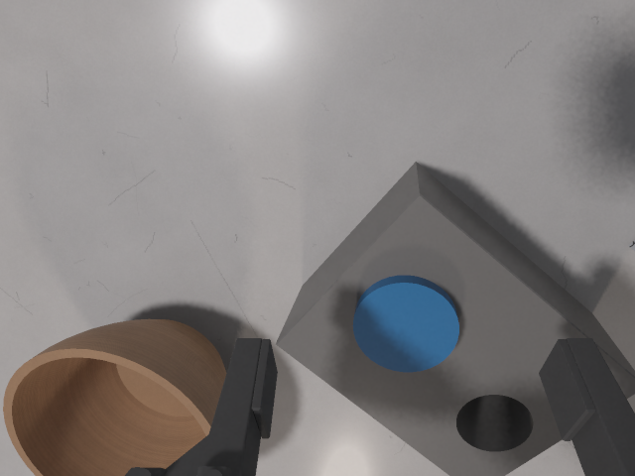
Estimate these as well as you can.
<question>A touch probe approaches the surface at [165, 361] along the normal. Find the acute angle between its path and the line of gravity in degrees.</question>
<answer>81</answer>
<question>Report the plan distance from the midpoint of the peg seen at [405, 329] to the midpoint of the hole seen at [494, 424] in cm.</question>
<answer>5.9</answer>
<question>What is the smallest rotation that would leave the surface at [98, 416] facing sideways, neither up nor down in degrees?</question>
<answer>24</answer>
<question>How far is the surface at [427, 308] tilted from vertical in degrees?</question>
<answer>90</answer>
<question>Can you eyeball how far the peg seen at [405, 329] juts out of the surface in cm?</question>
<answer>0.6</answer>
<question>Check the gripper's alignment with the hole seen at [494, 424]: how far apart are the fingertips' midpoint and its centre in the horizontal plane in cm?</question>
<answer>7.0</answer>
